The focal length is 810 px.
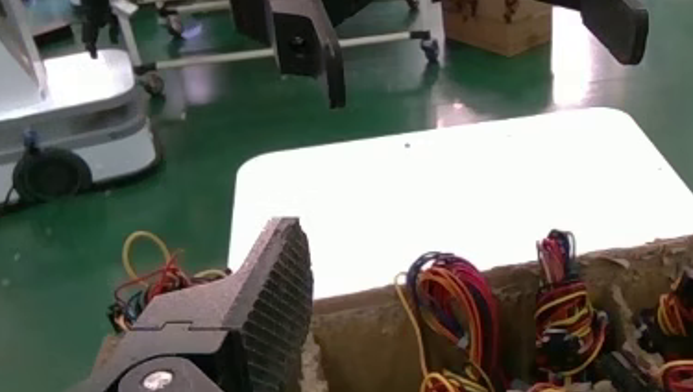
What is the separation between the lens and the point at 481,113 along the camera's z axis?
2.53 meters

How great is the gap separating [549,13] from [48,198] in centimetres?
177.2

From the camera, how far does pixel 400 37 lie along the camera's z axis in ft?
9.92

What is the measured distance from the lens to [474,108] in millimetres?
2571

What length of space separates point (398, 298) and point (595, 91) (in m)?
2.26

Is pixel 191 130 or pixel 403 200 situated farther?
pixel 191 130

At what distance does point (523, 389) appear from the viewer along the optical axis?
1.394 feet

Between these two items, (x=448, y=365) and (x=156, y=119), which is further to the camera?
(x=156, y=119)

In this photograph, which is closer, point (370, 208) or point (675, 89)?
point (370, 208)

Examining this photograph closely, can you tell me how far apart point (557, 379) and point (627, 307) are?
6.7 centimetres

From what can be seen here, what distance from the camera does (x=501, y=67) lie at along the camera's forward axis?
2.79 m

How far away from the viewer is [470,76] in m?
2.77

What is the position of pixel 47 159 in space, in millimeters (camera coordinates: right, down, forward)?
(-793, -98, 2390)

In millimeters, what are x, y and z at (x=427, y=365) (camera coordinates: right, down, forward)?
(47, 97, 461)

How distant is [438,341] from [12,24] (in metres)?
2.13

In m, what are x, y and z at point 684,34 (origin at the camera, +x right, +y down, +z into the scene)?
(1.232, -0.597, 2.785)

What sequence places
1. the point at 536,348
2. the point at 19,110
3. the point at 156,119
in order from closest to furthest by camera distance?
1. the point at 536,348
2. the point at 19,110
3. the point at 156,119

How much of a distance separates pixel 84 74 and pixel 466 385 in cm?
225.7

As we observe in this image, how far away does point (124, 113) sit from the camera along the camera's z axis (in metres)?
2.47

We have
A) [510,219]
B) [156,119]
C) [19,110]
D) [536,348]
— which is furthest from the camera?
[156,119]

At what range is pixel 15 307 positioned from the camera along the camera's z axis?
2049 mm

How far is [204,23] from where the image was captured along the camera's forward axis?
362.4 centimetres

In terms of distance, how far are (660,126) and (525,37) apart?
29.72 inches
